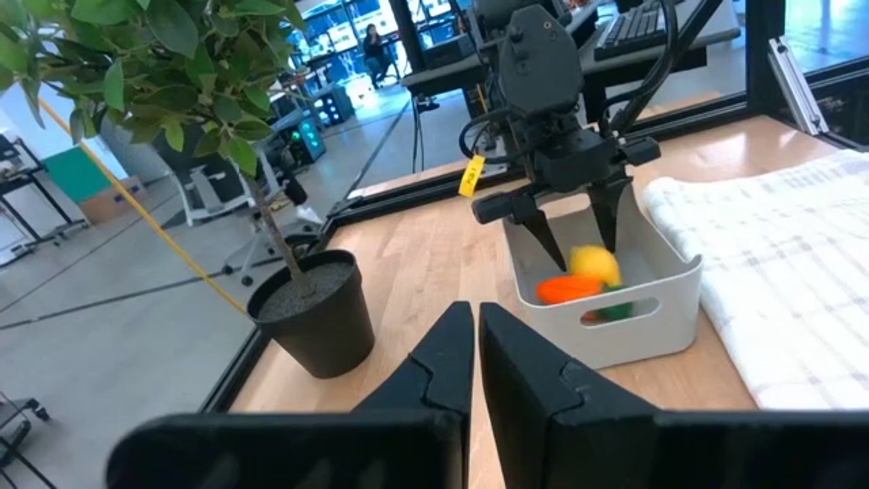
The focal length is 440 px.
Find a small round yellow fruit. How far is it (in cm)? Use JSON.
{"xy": [592, 260], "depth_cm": 42.6}
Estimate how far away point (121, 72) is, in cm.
29.9
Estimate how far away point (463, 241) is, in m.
0.625
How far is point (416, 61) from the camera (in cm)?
119.2
